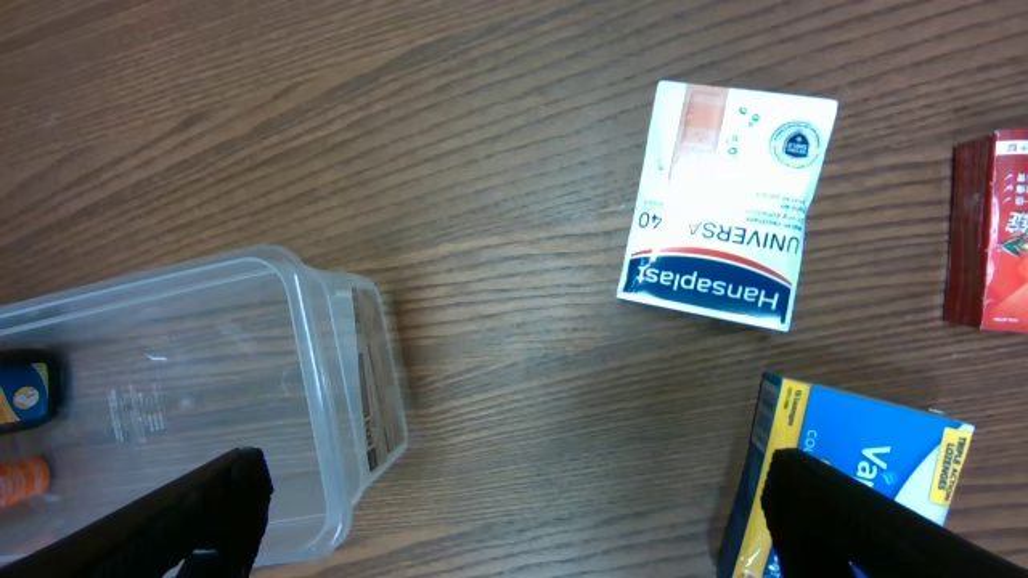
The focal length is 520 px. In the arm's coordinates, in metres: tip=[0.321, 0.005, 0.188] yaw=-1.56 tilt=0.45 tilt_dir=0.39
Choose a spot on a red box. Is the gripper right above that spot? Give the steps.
Red box: at (987, 286)
Spot straight below the gripper: (573, 344)
Offset right in the picture ≈ 0.181 m
Offset up in the picture ≈ 0.034 m
Picture right, in the arm's axes = (cos(yaw), sin(yaw)) = (cos(-1.56), sin(-1.56)) = (0.011, -1.000)
Picture up, in the arm's axes = (-sin(yaw), cos(yaw)) = (1.000, 0.011)
Move = offset right * picture right + offset up * picture up = 0.181 * (0.011, -1.000) + 0.034 * (1.000, 0.011) = (0.036, -0.181) m
Goal = tip + move = (0.321, 0.005) + (0.036, -0.181) = (0.357, -0.176) m
Distance to move = sqrt(0.036^2 + (-0.181)^2) = 0.185 m
Lined up (within 0.02 m)? 0.185 >= 0.02, so no
